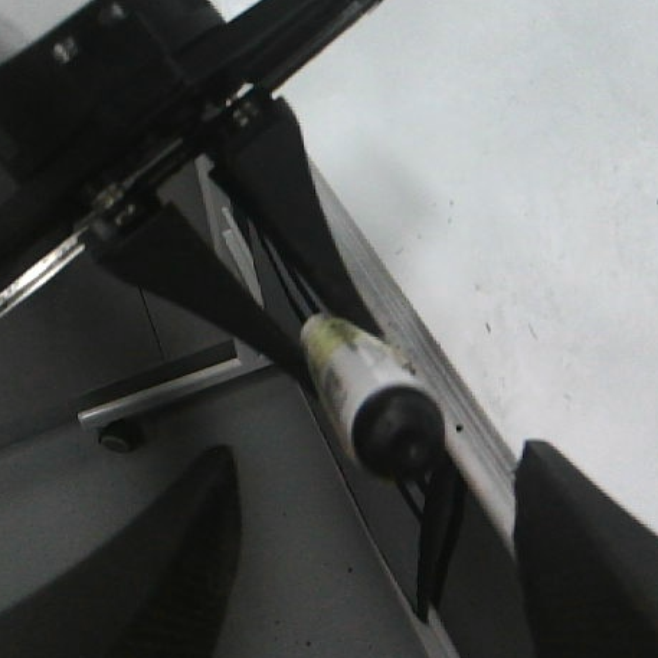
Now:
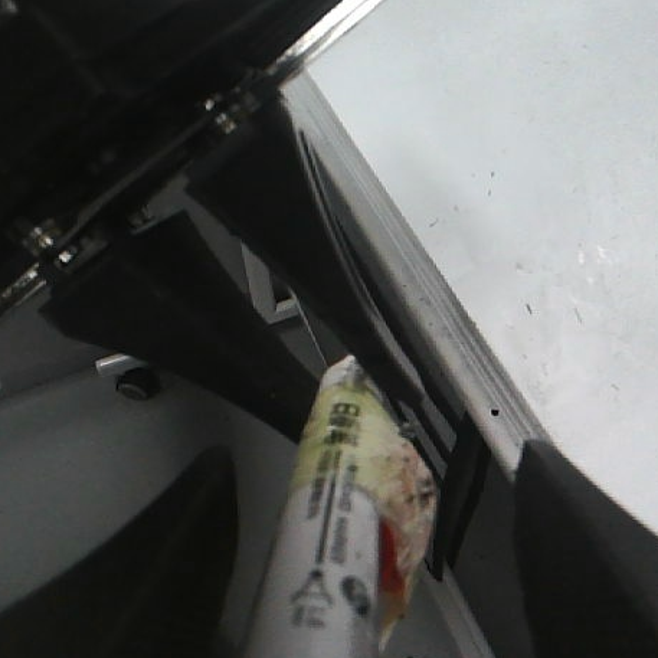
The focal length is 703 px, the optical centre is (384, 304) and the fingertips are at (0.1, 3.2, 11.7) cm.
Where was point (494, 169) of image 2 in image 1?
[453, 198]
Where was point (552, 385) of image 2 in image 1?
[510, 398]
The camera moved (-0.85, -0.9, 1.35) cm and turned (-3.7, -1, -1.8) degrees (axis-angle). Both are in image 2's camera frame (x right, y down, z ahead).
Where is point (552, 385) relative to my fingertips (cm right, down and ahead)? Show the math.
Same point in image 1: (510, 398)
Lens distortion: small
Corrected for the turn = (510, 398) rotated by (3.7, 1, 1.8) degrees = (520, 356)
Parallax in x = 520 − 552 = -32 px
Pixels from centre = 520 − 384 = 136 px
Depth = (focal length × move right − pixels from centre × move ahead) ÷ parallax = (703 × (-0.85) − 136 × 1.35) ÷ (-32) = (-597.55 − 183.6) ÷ (-32) = -781.15 ÷ (-32) = 24.4 cm
Right of the camera = (x − centre x) × depth ÷ focal length = (552 − 384) × 24.4 ÷ 703 = 5.8 cm
Down from the camera = (y − centre y) × depth ÷ focal length = (385 − 304) × 24.4 ÷ 703 = 2.8 cm
From the fingertips = (right, down, depth) − fingertips = (5.8, 2.8, 24.4) − (0.1, 3.2, 11.7) = (5.7, -0.4, 12.7) cm
Between the fingers? no
